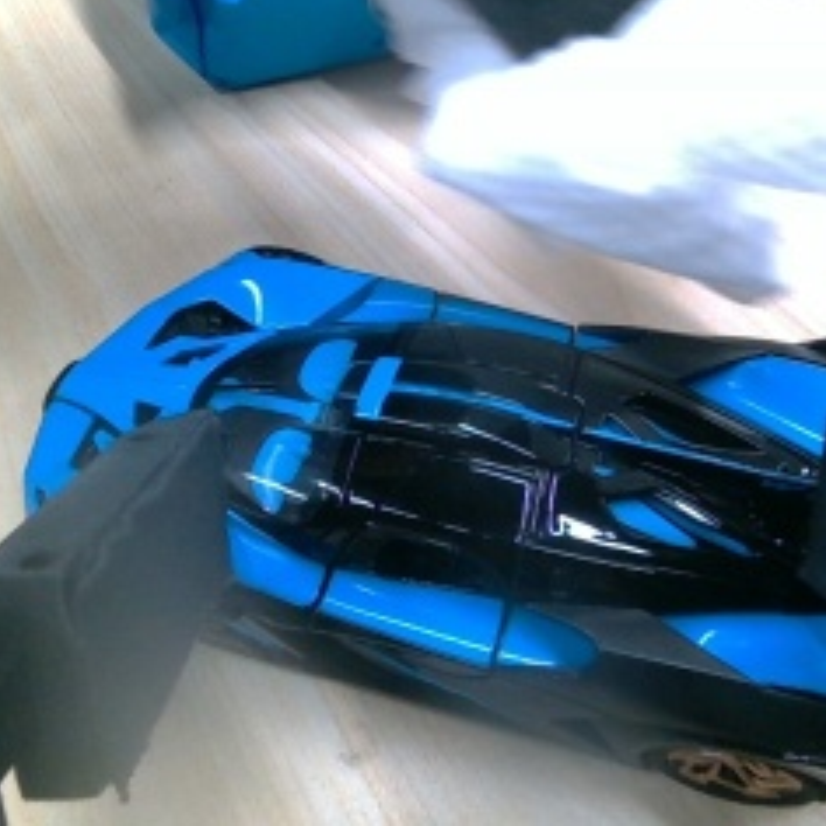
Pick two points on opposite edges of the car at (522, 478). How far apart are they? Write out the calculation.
Physical span: about 6.1 cm
Edge pixels: (494, 715), (542, 319)
Apparent span = sqrt((542 - 494)^2 + (715 - 319)^2) = 399 px
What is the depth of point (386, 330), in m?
0.125
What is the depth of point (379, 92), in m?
0.221
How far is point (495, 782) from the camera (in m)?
0.109
